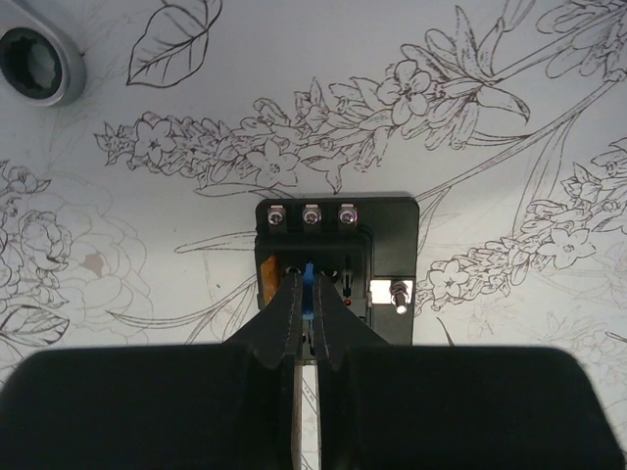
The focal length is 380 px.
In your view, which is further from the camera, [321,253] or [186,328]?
[186,328]

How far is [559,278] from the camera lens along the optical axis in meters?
0.170

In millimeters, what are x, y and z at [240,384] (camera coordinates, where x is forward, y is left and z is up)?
(32, 6, -12)

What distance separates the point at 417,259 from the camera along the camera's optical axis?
0.571 ft

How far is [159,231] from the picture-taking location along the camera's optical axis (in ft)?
0.598

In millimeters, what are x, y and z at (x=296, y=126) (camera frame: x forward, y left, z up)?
(159, 7, 46)

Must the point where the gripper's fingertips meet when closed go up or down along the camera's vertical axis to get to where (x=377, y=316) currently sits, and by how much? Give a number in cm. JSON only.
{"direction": "down", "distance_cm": 2.0}

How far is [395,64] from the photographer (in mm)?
147

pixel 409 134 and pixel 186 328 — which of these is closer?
pixel 409 134

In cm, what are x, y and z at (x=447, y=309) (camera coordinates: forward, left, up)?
(18.1, -6.3, -3.5)

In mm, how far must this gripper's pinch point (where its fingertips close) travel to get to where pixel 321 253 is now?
16

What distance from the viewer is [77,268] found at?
0.637ft

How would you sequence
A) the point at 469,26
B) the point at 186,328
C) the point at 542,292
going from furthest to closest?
1. the point at 186,328
2. the point at 542,292
3. the point at 469,26

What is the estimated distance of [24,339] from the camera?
0.702ft

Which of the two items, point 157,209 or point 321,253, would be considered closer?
point 321,253

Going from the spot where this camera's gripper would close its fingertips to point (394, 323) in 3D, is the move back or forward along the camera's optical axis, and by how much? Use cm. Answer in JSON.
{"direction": "forward", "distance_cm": 3.0}

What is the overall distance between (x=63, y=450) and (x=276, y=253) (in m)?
0.131

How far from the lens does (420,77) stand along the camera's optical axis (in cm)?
14.8

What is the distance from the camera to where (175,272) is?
18.9 centimetres

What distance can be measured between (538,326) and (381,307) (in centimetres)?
7.6

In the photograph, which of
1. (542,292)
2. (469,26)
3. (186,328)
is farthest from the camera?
(186,328)

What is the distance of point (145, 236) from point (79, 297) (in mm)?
55

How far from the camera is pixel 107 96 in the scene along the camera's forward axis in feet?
0.534

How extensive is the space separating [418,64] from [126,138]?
127mm

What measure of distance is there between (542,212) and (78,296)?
228 mm

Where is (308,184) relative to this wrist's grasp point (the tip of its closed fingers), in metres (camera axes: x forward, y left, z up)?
(0.017, -0.004, 0.040)

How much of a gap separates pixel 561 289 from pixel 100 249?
22.0cm
